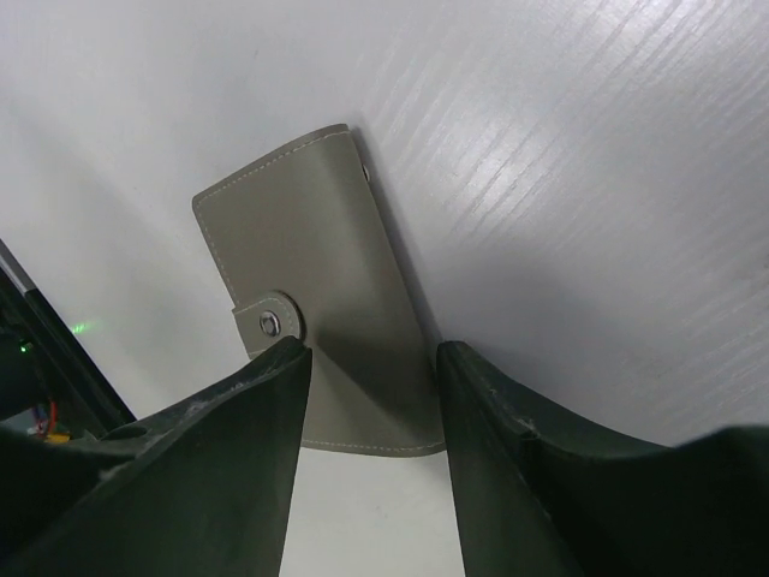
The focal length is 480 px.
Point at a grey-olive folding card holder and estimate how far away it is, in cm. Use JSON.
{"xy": [292, 227], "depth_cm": 14.8}
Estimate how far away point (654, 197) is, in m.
0.107
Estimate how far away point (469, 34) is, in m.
0.115
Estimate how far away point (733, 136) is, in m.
0.096
